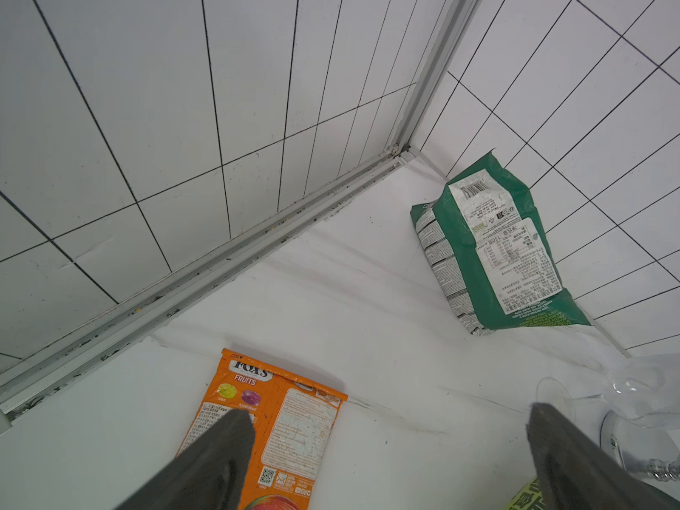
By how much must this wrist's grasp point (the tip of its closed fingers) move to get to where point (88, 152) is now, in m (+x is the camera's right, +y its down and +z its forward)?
(-0.188, -0.119, 0.135)

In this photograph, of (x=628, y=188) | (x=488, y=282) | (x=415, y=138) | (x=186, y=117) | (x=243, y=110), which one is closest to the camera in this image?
(x=186, y=117)

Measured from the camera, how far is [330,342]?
0.351m

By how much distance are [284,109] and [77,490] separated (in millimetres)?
361

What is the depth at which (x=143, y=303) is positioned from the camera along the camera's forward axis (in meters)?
0.336

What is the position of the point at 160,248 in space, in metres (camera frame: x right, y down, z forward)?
(-0.190, -0.007, 0.339)

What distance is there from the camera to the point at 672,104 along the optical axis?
0.312 meters

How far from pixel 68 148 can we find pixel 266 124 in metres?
0.162

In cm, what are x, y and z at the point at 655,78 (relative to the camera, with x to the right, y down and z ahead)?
(40.2, -21.2, 31.4)

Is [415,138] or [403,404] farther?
[415,138]

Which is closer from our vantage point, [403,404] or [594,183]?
[403,404]

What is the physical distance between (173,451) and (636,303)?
0.683m

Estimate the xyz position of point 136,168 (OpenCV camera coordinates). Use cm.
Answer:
(-16.5, -6.7, 26.2)

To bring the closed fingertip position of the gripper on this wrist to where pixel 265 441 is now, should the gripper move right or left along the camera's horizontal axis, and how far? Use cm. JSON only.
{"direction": "left", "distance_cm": 7.9}

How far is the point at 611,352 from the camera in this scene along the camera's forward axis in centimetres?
44.9

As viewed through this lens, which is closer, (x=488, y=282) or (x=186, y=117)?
(x=186, y=117)

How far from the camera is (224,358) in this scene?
30.6 cm

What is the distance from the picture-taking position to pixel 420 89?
0.499 metres

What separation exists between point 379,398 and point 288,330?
0.131 m

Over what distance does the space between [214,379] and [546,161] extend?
21.77 inches

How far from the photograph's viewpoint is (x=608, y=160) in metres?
0.382

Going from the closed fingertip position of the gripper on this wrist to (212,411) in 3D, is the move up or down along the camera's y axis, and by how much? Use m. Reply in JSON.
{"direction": "down", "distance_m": 0.082}

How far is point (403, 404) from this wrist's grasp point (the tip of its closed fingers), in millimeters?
276

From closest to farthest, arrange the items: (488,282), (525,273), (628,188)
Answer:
(525,273), (488,282), (628,188)

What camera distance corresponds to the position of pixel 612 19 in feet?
1.051

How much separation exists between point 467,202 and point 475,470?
30.9cm

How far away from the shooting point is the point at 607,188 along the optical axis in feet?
1.303
